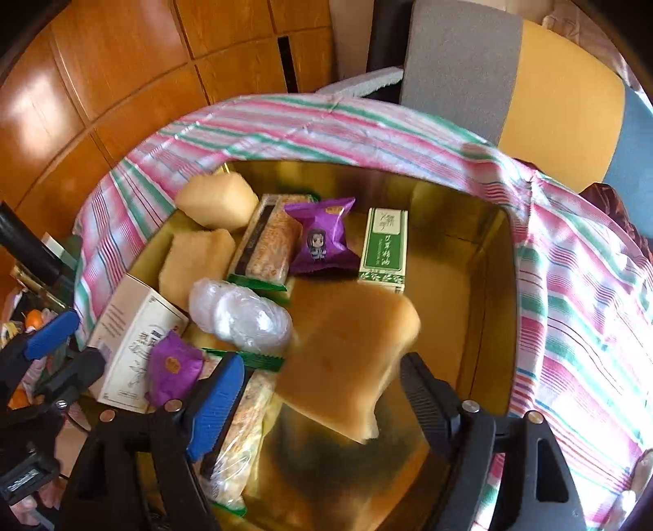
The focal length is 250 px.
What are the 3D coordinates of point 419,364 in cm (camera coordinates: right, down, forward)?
(4.2, 3.3, 9.7)

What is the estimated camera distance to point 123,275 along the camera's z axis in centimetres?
23.5

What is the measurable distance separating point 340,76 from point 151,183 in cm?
117.0

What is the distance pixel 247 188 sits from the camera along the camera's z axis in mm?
205

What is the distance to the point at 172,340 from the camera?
155 mm

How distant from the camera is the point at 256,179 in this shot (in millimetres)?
232

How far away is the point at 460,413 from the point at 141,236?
1.193 ft

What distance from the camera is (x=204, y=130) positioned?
41.8 centimetres

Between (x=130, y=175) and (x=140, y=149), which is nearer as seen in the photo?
(x=130, y=175)

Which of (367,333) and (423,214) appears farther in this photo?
(423,214)

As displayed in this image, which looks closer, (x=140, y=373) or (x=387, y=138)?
(x=140, y=373)

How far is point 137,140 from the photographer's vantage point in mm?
517

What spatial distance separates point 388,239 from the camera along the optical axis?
169 mm

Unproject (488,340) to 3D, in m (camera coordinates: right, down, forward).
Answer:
(0.111, 0.037, 0.136)

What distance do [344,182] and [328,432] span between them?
0.192 meters

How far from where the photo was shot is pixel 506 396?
0.090 m

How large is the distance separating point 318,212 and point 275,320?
85 mm

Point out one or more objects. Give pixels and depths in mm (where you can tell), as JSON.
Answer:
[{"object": "clear plastic wad", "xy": [244, 316]}, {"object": "small green box", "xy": [383, 249], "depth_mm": 166}]
